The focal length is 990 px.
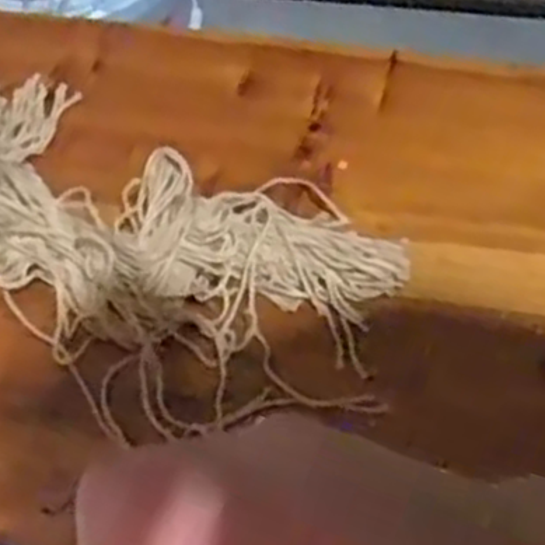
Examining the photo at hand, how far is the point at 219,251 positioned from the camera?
1.505ft

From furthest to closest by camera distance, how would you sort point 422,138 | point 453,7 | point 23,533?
1. point 453,7
2. point 422,138
3. point 23,533

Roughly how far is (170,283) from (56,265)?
0.199 feet

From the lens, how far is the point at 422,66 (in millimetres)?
535

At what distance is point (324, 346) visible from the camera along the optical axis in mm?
452

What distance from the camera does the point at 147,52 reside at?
1.898 ft

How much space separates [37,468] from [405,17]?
135.6cm

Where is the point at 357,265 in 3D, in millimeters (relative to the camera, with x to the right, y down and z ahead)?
(40, -3, 461)

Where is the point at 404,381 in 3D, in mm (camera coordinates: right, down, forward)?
(59, 49, 439)

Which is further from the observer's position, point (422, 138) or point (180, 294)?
point (422, 138)

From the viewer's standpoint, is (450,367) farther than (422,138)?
No

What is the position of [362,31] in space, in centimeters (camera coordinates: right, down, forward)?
(15.3, -41.2, 167.3)

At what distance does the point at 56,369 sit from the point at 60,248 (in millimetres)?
57

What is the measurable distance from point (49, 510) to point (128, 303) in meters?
0.09

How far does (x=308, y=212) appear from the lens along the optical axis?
49.7 centimetres

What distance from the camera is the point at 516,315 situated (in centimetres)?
45.0

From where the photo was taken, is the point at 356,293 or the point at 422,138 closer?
the point at 356,293

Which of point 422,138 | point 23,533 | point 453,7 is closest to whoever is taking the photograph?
point 23,533

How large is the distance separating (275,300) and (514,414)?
0.398 feet

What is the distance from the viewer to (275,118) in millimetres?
545

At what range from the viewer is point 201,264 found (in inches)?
17.99

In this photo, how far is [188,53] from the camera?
569mm

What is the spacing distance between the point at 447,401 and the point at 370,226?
0.347 ft
